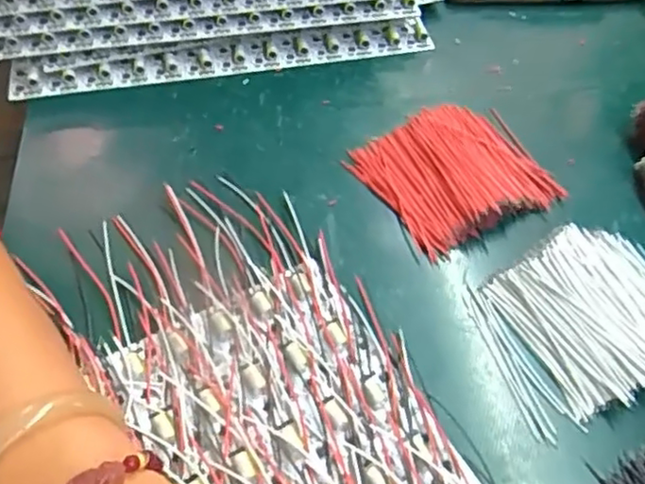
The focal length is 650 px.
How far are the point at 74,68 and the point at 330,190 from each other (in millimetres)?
198

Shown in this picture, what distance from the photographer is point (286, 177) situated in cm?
39.4

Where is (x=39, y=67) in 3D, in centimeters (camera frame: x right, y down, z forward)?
(-18.8, -11.6, 44.4)

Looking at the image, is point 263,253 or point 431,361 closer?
point 431,361

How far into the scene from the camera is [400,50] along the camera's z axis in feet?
1.551

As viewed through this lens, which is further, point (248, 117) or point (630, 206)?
point (248, 117)

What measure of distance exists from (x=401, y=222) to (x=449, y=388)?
0.103m

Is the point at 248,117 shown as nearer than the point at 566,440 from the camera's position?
No

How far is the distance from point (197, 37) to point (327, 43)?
0.297 feet

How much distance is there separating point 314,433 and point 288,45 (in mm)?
283

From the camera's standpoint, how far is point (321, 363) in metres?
0.314

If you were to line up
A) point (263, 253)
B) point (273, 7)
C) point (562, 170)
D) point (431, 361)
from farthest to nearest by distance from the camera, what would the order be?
point (273, 7) → point (562, 170) → point (263, 253) → point (431, 361)

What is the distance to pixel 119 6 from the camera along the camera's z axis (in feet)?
1.457

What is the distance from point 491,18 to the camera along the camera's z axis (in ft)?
1.628

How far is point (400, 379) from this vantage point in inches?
12.42

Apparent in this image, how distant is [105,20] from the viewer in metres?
0.442

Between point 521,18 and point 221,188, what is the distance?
27.7 centimetres

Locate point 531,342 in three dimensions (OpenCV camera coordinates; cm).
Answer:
(10.6, 5.1, 32.4)

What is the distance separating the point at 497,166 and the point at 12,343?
0.266 meters

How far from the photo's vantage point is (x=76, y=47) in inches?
17.44

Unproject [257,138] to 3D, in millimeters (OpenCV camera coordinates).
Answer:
(-41, -66, 418)

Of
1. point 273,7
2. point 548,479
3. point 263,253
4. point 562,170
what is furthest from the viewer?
point 273,7

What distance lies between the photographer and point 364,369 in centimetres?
31.8
